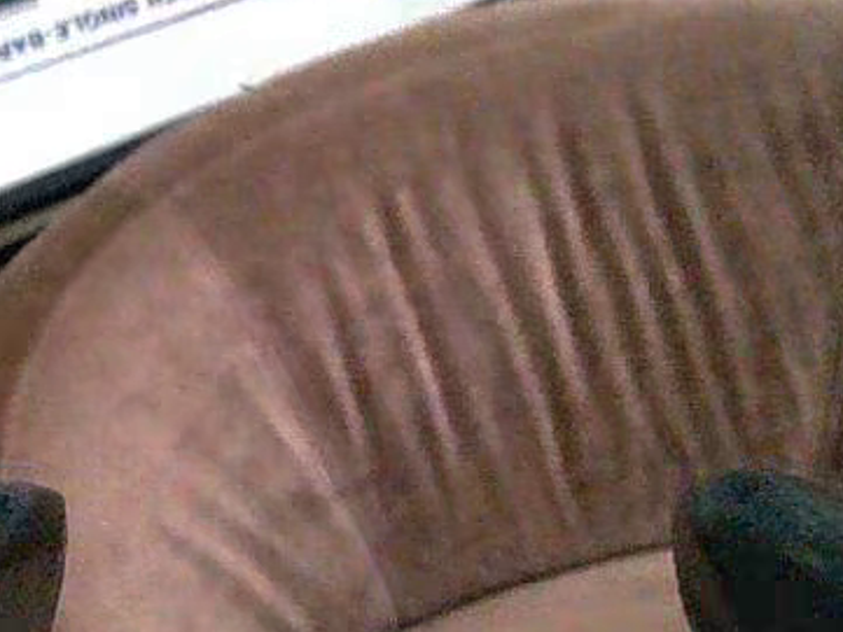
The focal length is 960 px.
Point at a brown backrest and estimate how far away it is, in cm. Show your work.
Position in the image: (395, 343)
Edge pixels: (280, 83), (581, 563)
Size in the image = √((581 − 280)² + (563 − 83)²) = 567 px
Real size ≈ 39.8 cm
Depth = focal length × real size ÷ size in the image = 960 × 39.8 ÷ 567 = 67.4 cm
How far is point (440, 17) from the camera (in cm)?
68.8
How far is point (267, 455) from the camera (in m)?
0.599
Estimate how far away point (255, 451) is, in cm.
59.4
